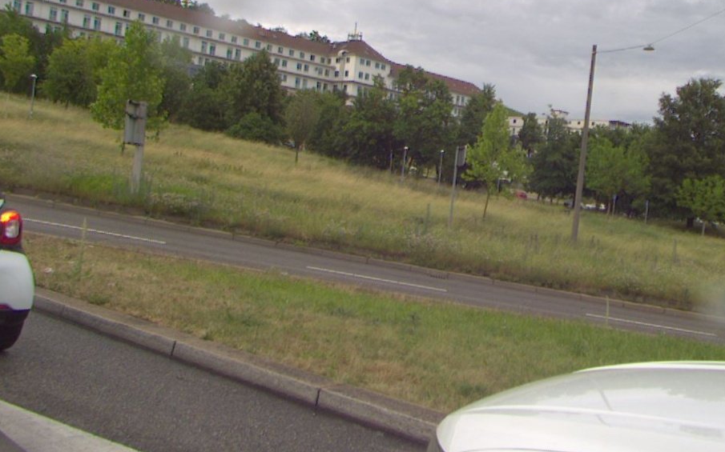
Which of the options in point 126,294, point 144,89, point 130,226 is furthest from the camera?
point 144,89

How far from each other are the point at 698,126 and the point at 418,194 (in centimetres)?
3184

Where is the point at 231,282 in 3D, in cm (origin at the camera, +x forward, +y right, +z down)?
(1146, -179, 75)

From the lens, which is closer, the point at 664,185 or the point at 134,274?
the point at 134,274

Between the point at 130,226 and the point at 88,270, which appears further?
the point at 130,226

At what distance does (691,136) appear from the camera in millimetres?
73400

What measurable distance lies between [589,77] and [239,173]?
2201 cm

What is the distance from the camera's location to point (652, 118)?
7434 centimetres

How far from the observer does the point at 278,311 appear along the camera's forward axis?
8975mm

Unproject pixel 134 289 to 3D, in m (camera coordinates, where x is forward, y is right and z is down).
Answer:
(9.14, -2.48, 0.66)

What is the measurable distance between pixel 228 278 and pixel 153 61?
3620cm

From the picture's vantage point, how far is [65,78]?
253 ft

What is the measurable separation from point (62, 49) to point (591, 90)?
55.8 m

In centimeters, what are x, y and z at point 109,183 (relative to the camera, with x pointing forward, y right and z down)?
(2252, -677, -112)

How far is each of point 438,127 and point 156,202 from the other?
2323 inches

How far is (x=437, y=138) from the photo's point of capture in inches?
3116

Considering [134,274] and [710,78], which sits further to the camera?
[710,78]

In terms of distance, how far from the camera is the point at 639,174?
64.5 m

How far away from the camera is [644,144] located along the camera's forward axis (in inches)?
2970

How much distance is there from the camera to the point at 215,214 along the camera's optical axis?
21.7m

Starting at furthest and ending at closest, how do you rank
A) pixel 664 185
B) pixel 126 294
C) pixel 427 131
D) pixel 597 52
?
pixel 427 131 → pixel 664 185 → pixel 597 52 → pixel 126 294

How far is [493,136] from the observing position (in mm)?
45402

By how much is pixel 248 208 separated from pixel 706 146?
5979 cm
